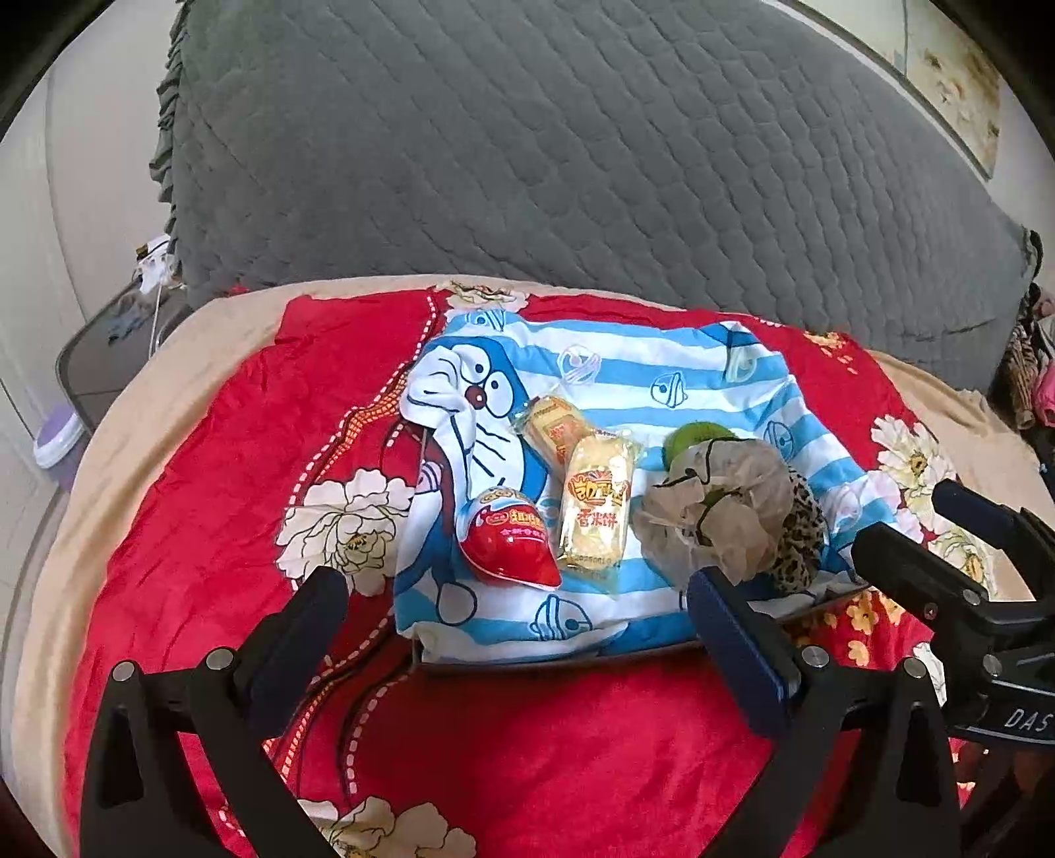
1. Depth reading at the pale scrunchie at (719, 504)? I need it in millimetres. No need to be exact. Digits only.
202
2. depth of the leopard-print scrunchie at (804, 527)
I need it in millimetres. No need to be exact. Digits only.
223
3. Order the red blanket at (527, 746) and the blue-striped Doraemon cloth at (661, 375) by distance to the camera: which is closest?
red blanket
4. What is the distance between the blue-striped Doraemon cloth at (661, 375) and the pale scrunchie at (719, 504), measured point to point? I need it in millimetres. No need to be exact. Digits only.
164
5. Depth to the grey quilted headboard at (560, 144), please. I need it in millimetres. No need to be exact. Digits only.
401
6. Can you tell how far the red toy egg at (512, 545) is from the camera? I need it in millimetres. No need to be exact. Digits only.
202
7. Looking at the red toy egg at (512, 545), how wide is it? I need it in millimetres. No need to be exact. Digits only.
46
